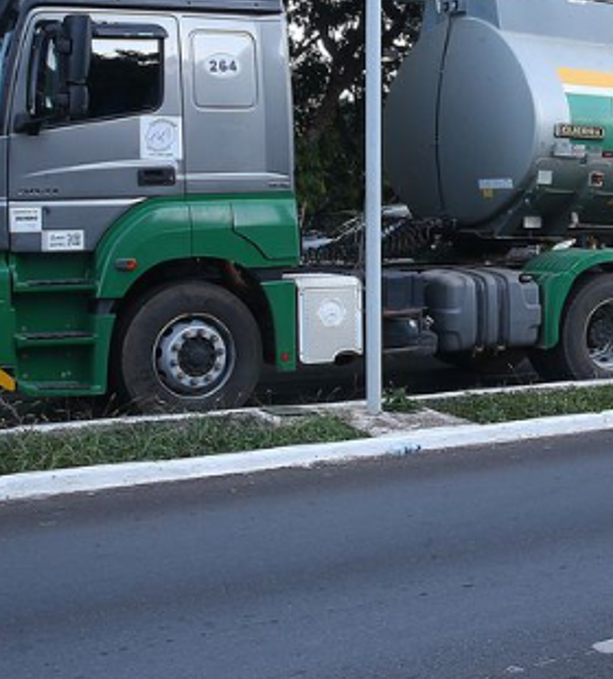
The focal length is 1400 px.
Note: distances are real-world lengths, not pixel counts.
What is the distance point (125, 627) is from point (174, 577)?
2.46 ft

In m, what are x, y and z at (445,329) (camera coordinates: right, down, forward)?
(1.20, -0.08, 12.05)

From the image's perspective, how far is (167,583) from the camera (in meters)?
6.46

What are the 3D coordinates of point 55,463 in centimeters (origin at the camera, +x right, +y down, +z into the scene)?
(-151, 74, 865)

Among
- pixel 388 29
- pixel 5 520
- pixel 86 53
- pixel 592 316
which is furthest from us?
pixel 388 29

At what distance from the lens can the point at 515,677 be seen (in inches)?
199

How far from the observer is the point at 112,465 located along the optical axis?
28.3 ft

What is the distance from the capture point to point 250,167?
10.6m

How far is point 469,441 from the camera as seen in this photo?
9773 mm

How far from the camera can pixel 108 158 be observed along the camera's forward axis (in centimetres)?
1017

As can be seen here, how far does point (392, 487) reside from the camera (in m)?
8.44

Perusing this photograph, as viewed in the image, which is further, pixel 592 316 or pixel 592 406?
pixel 592 316

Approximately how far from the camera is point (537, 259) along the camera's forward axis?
12.7 m

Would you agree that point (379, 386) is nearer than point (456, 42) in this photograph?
Yes

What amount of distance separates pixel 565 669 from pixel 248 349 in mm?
5848

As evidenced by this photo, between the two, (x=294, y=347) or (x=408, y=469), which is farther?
(x=294, y=347)

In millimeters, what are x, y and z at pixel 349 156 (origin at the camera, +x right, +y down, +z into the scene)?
(671, -2891, 21987)

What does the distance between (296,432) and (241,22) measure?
323 cm

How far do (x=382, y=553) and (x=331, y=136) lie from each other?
15489 millimetres

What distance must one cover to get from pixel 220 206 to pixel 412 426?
2180 mm

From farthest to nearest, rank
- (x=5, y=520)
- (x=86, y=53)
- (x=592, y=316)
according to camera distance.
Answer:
(x=592, y=316) → (x=86, y=53) → (x=5, y=520)

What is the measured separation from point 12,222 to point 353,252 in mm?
4000

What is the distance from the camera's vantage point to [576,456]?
30.6 feet
